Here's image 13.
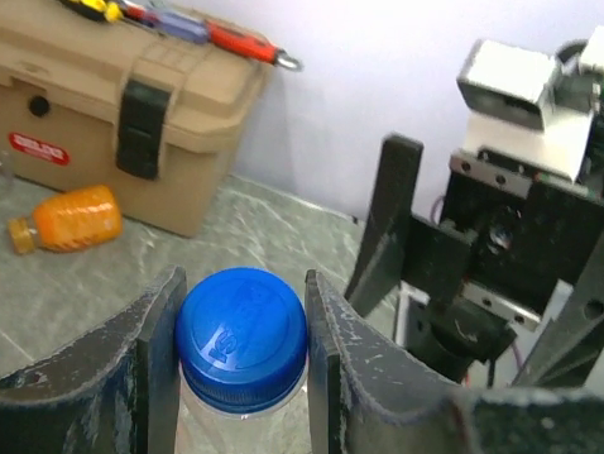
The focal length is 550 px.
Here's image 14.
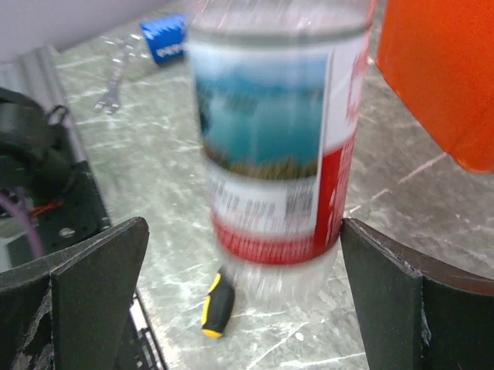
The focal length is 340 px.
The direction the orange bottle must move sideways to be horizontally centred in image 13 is right.
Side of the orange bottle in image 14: right.
